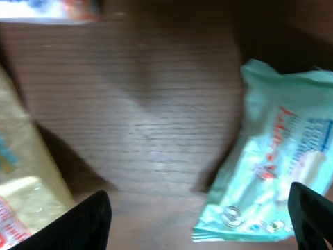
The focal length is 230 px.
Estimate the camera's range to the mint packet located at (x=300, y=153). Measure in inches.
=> Its depth is about 5in.
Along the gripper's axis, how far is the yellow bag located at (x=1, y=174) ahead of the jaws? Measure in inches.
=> 1in ahead.
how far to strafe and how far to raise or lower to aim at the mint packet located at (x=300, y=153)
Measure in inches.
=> I'd say 2in to the right and 0in up.
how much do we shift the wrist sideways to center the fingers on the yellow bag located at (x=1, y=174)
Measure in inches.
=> Something like 4in to the left.
